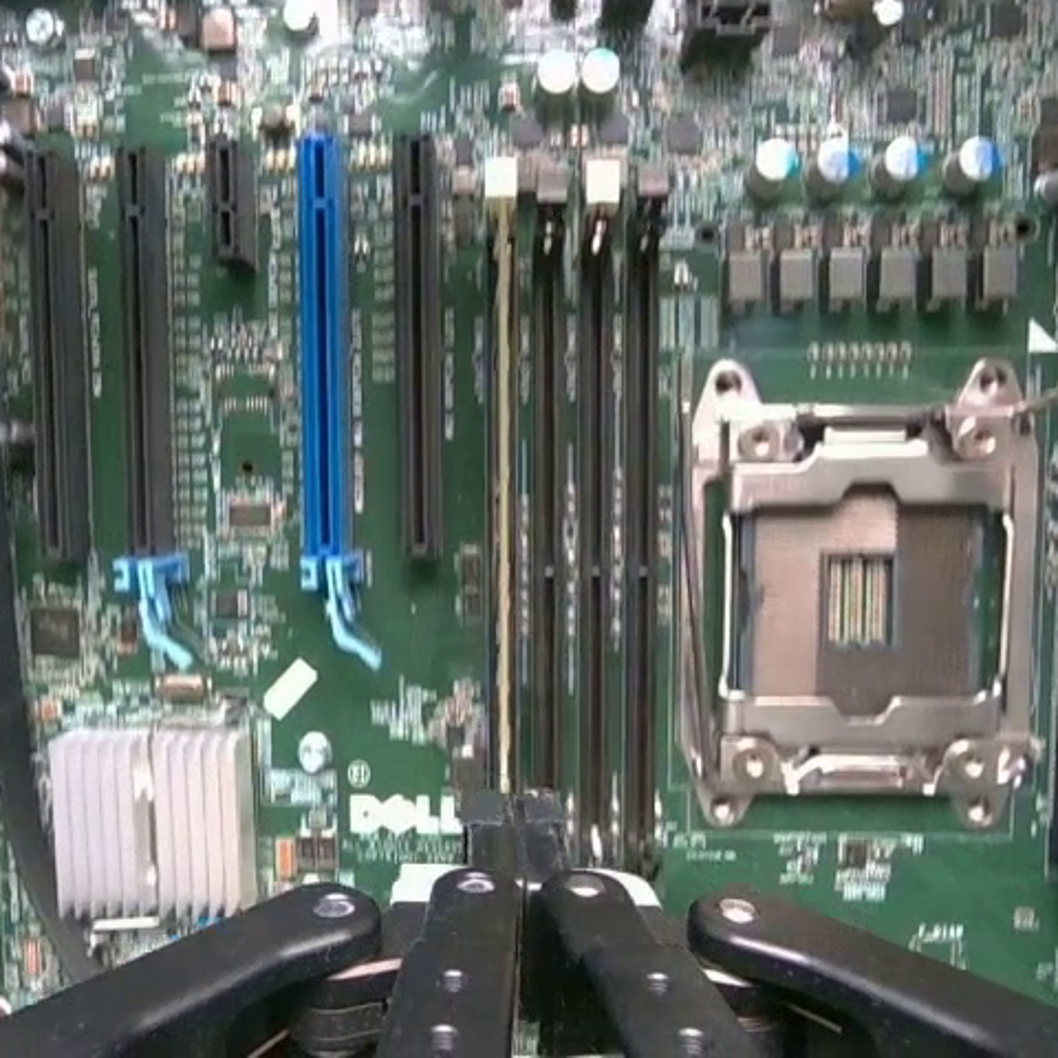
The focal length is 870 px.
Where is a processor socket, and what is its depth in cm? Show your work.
Position in the image: (862, 538)
Edges: (858, 793), (861, 407)
Size in pixels = sqrt((861 - 858)^2 + (793 - 407)^2) = 386 px
Physical size ≈ 8.4 cm
Distance from the camera = focal length * physical size / size in pixels = 870 * 8.4 / 386 = 18.9 cm
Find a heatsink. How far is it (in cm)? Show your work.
Position in the image: (150, 805)
Edges: (54, 829), (252, 822)
Size in pixels = sqrt((252 - 54)^2 + (829 - 822)^2) = 198 px
Physical size ≈ 4.6 cm
Distance from the camera = focal length * physical size / size in pixels = 870 * 4.6 / 198 = 20.2 cm
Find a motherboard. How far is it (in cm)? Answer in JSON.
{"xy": [523, 391], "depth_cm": 19.1}
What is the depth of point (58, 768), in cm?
19.5
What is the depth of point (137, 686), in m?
0.203
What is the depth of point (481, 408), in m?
0.193
